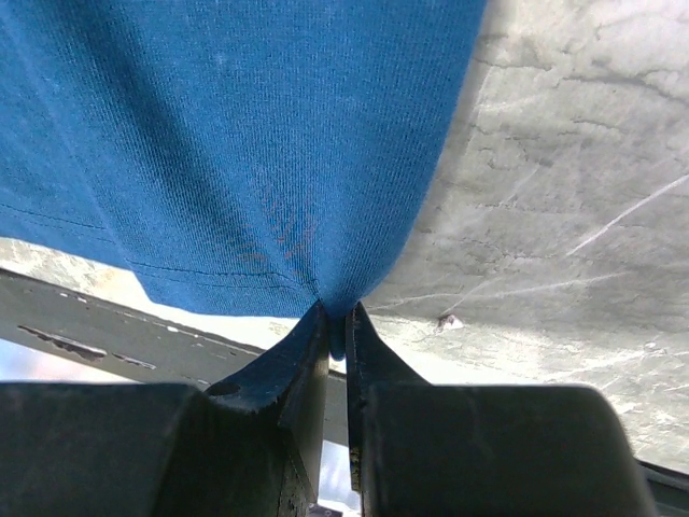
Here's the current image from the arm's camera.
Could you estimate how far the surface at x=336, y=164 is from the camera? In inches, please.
3.8 inches

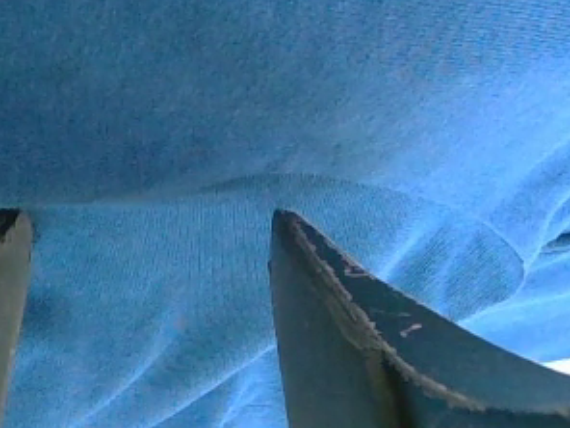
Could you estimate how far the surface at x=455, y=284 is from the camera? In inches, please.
8.1 inches

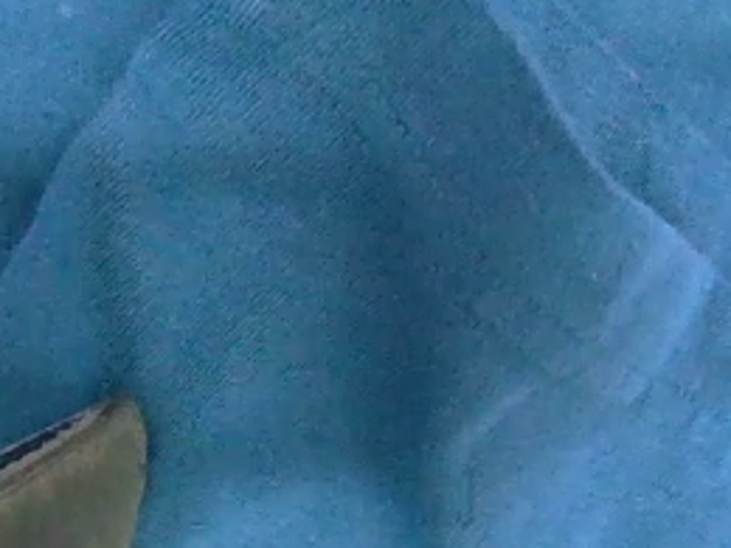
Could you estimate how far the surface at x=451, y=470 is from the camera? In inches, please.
6.4 inches

